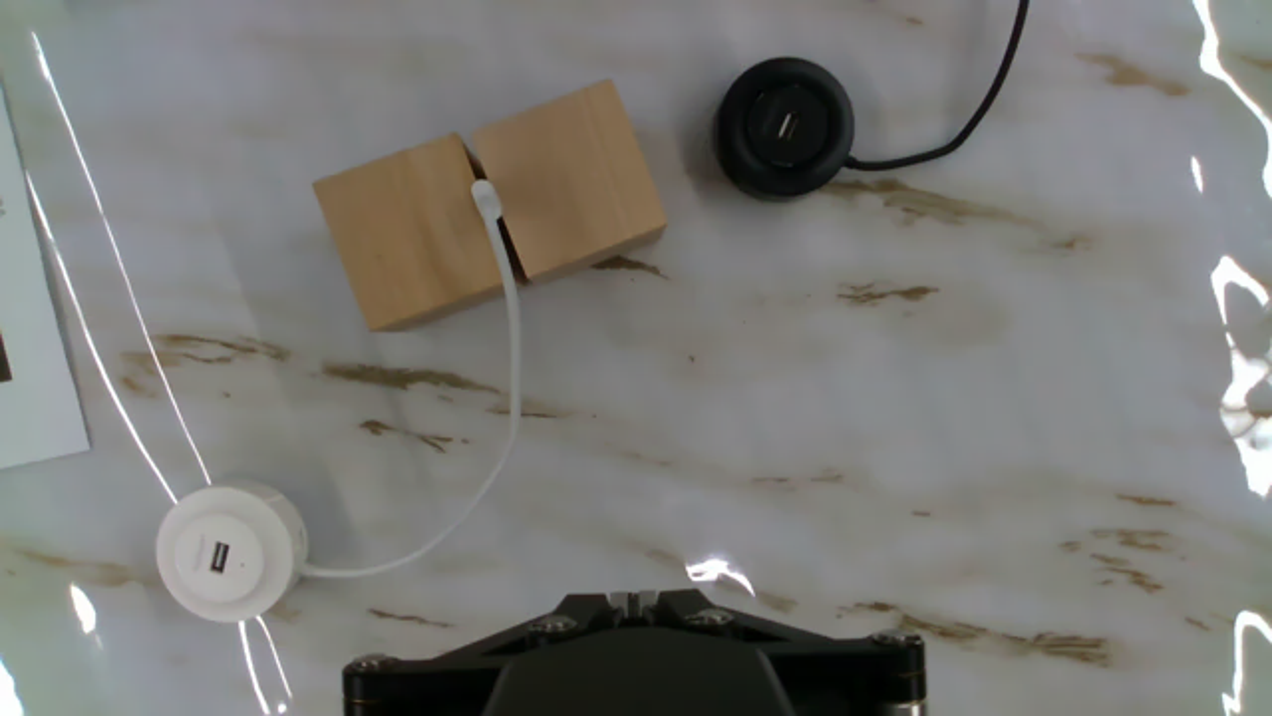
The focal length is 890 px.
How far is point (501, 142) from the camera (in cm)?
34.9
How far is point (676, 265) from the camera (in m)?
0.410
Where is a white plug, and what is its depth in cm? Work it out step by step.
Position in the image: (231, 547)
Edges: (161, 575), (302, 528)
Span in pixels = √((302 − 161)² + (575 − 528)²) = 149 px
Real span ≈ 6.0 cm
Depth = focal length × real span ÷ span in pixels = 890 × 6.0 ÷ 149 = 35.8 cm
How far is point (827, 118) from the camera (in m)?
0.388
